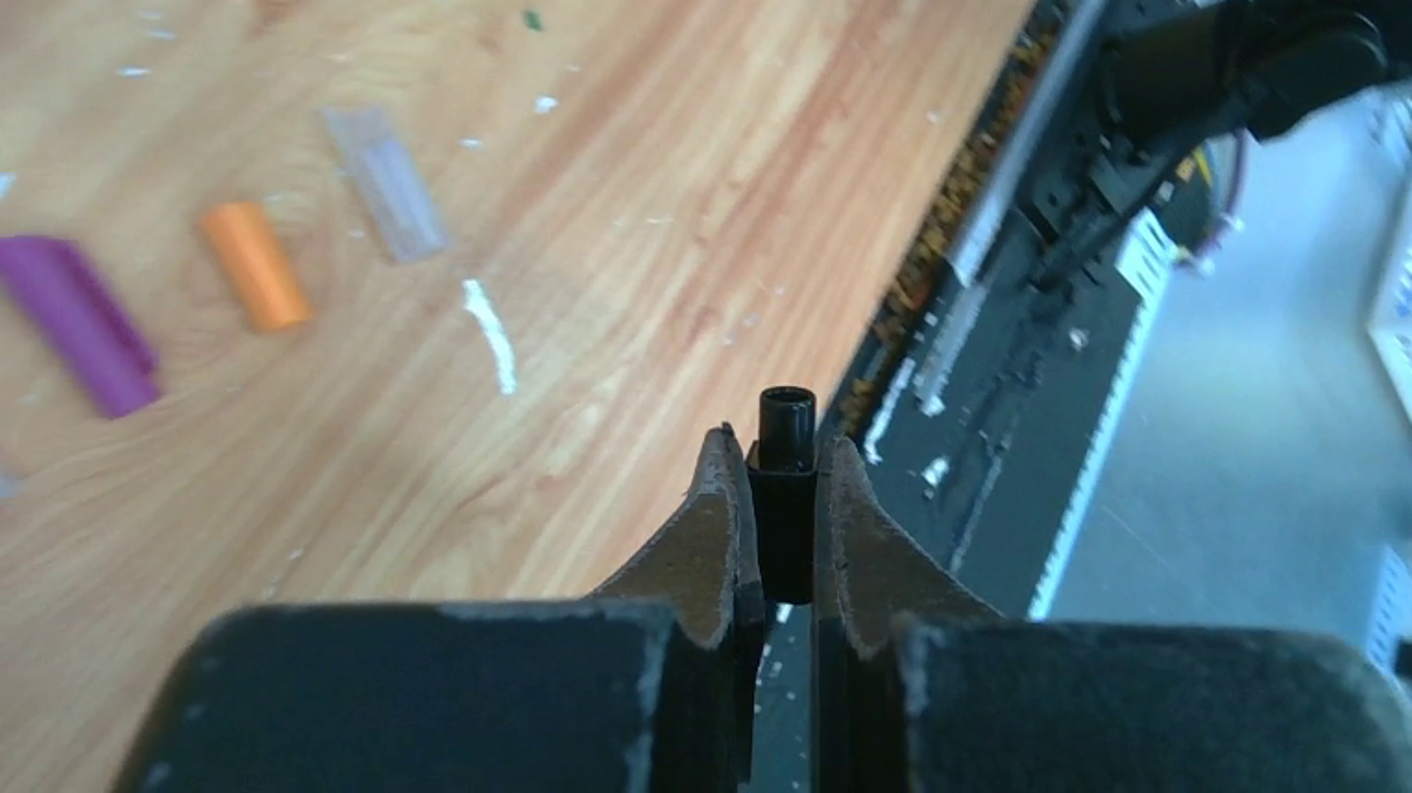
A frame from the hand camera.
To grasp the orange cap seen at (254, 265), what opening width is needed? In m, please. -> Just about 0.014 m.
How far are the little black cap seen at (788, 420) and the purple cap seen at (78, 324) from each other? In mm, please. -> About 157 mm, straight-line.
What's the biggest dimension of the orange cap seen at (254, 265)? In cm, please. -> I'd put the orange cap seen at (254, 265) at 3.1 cm.
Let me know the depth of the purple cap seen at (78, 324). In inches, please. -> Close to 6.6 in.
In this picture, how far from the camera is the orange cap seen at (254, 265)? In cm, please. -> That's 18.6 cm.
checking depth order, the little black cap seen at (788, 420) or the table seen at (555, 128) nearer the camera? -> Should be the little black cap.
